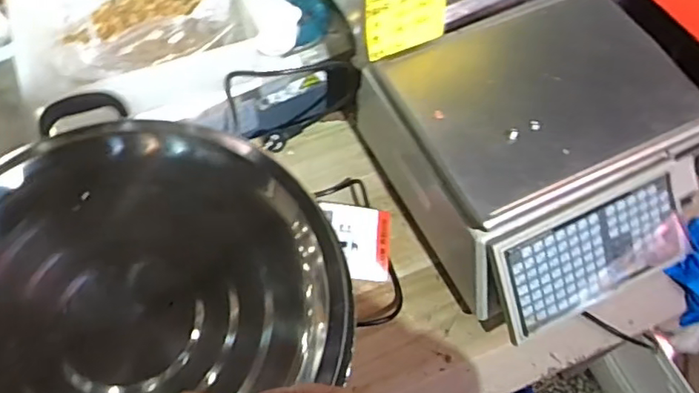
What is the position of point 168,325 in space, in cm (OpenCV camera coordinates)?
(-18.5, 13.1, 59.7)

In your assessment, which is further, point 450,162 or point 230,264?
point 450,162

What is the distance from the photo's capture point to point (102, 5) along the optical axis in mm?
860

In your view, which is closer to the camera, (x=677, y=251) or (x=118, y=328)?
(x=118, y=328)

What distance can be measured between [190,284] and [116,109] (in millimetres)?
227

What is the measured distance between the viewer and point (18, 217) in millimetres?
596

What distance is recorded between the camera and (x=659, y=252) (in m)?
0.752

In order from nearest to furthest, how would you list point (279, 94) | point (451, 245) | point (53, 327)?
1. point (53, 327)
2. point (451, 245)
3. point (279, 94)

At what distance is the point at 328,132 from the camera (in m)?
0.951

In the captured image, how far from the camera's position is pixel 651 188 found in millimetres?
739

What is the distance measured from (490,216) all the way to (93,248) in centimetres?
44.1

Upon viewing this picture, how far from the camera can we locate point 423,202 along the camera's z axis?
0.804 m

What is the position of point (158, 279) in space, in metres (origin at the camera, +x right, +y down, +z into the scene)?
(-0.199, 0.087, 0.612)

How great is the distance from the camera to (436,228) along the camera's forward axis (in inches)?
31.43

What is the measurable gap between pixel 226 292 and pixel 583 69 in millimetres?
522

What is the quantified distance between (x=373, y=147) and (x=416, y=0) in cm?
23.9

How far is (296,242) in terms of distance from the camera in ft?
1.950

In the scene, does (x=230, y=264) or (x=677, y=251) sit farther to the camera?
(x=677, y=251)

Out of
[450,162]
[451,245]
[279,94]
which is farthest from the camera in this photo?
[279,94]

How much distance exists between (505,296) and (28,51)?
68.7 centimetres

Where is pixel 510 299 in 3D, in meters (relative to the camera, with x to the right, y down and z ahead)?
(0.195, 0.126, 0.712)

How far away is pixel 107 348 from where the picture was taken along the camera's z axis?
58.3 cm

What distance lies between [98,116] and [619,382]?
4.148 feet
